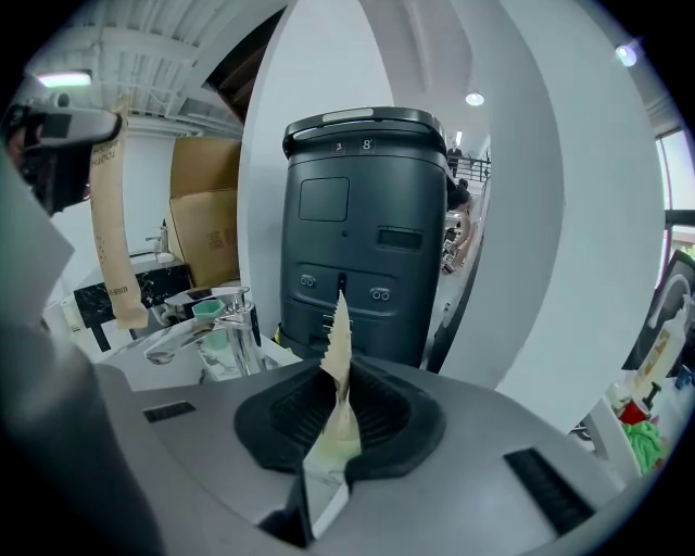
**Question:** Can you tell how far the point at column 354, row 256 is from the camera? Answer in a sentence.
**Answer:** It's 46.5 centimeters away.

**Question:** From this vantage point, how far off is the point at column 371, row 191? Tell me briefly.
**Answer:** Around 40.7 centimeters.

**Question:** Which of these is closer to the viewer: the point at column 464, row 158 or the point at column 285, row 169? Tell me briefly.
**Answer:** The point at column 285, row 169, it seems.

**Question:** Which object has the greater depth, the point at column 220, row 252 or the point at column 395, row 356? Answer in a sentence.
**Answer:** I think the point at column 220, row 252.

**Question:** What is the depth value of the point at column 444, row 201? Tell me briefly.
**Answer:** Depth: 41.9 centimeters.

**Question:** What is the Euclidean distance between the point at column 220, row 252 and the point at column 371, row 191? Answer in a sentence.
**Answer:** I get 76.9 centimeters.

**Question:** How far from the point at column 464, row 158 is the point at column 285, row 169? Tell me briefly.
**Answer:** Around 589.8 centimeters.

